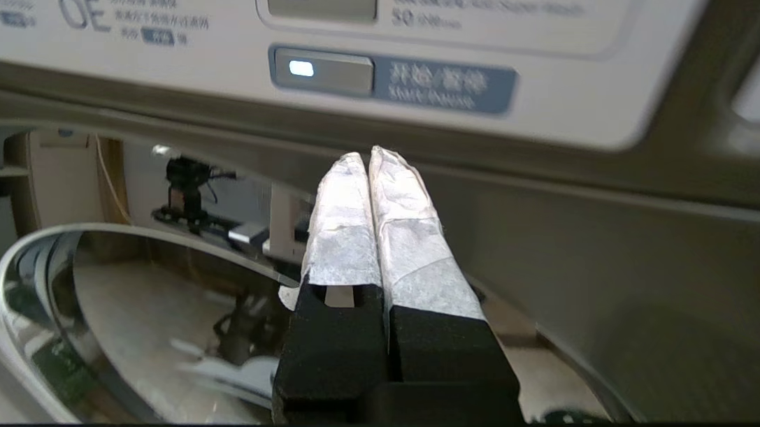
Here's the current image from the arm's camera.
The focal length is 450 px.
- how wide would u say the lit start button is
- Around 12 mm.
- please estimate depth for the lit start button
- Around 132 mm.
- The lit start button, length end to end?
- Around 30 mm.
